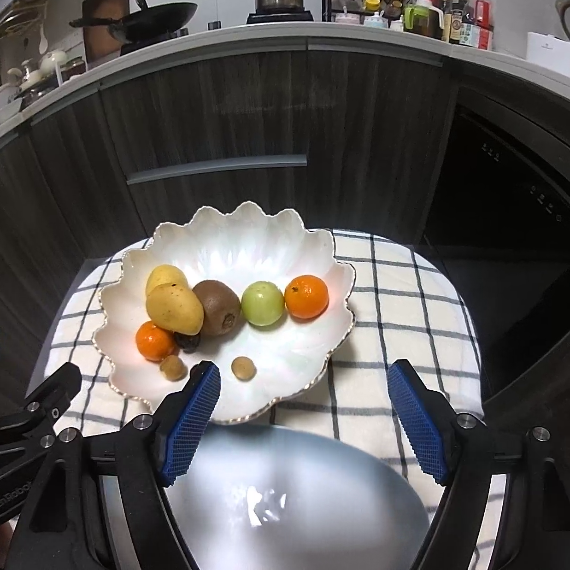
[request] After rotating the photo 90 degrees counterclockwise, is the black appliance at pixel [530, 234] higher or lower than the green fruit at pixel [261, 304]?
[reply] higher
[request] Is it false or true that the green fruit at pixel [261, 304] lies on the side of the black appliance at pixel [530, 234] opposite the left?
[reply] false
